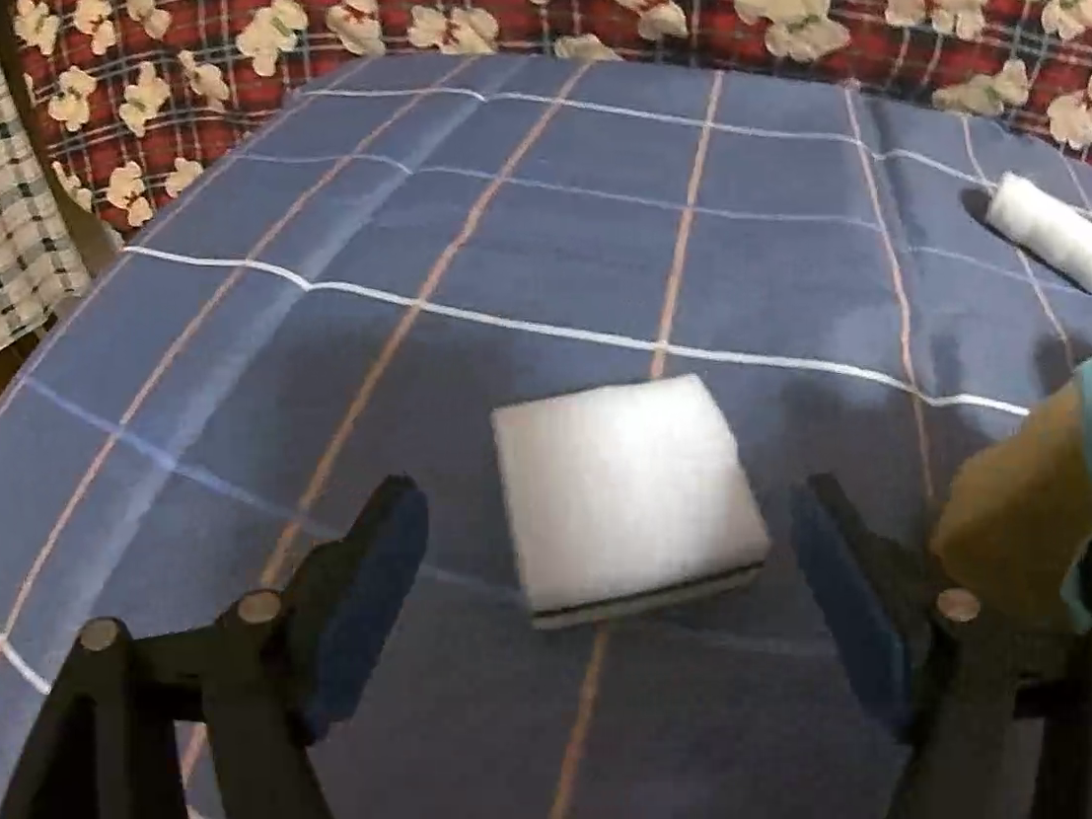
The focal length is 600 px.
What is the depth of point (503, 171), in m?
0.285
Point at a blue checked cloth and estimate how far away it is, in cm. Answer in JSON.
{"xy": [526, 265], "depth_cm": 23.2}
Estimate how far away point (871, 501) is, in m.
0.159
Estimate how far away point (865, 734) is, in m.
0.112
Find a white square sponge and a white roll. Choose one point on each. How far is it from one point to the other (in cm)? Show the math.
White square sponge: pixel (628, 497), depth ≈ 13.3 cm
White roll: pixel (1055, 231), depth ≈ 24.0 cm
Offset across the image ≈ 23.8 cm
Depth offset = 24.0 − 13.3 = 10.7 cm
Straight-line distance = √(offset across the image² + depth offset²) = √(23.8² + 10.7²) = 26.1 cm
